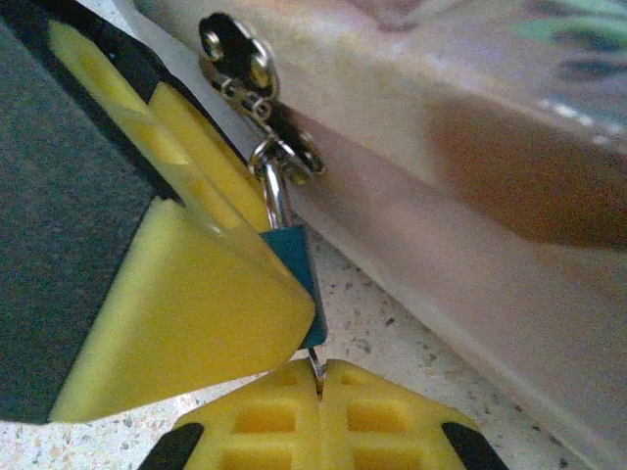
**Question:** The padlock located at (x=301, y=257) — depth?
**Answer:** Around 2.9 inches.

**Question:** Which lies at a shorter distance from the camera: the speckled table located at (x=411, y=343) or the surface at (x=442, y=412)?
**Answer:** The surface at (x=442, y=412).

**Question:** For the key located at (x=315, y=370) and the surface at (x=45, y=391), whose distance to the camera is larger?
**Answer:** The key located at (x=315, y=370).

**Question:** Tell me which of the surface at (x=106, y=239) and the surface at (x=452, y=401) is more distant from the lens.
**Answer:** The surface at (x=452, y=401).

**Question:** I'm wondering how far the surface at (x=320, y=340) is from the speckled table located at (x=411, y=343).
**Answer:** Around 2.5 inches.

